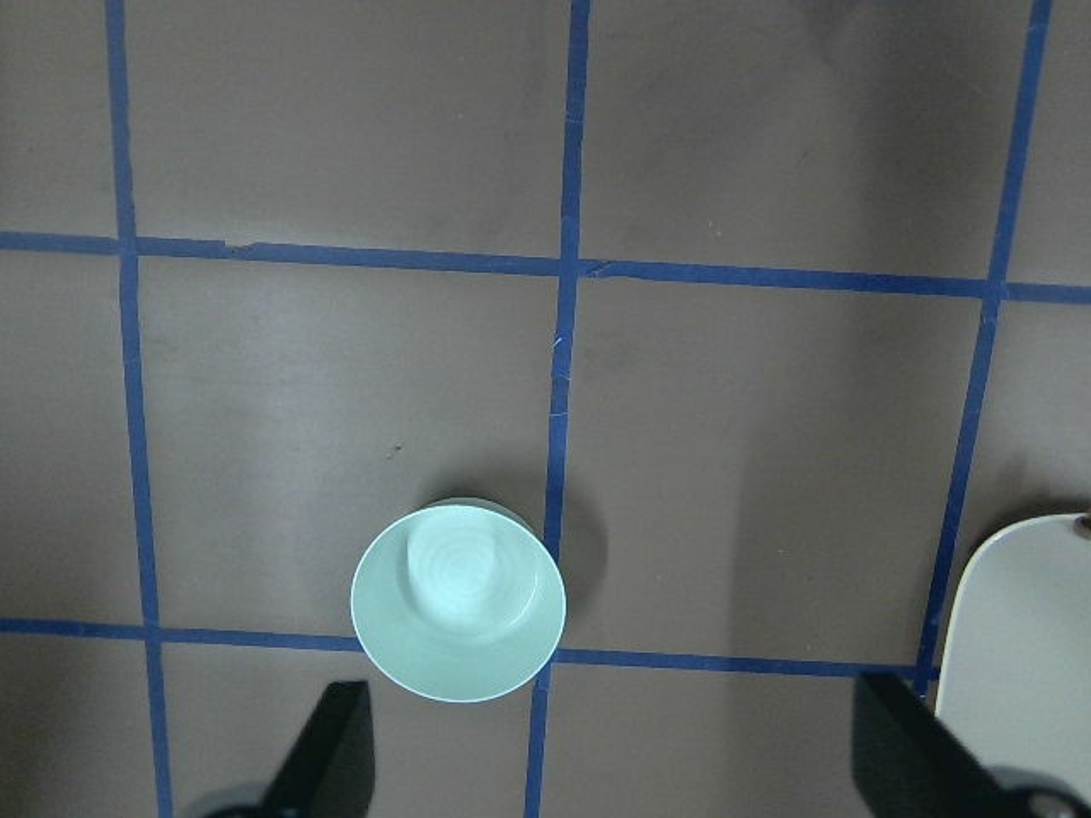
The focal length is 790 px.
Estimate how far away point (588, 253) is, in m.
0.444
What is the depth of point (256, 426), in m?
0.470
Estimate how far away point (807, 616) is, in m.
0.497
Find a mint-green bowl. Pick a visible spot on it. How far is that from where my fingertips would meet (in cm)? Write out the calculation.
Where the fingertips would meet: pixel (607, 696), depth ~ 16.0 cm
Mint-green bowl: pixel (456, 600), depth ~ 49.4 cm
Forward = object depth - fingertip depth = 49.4 - 16.0 = 33.4 cm
Right of the fingertips ~ -6.9 cm
Down from the fingertips ~ 6.0 cm
Total distance = sqrt(forward**2 + right**2 + down**2) = sqrt(33.4**2 + (-6.9)**2 + 6.0**2) = 34.6 cm
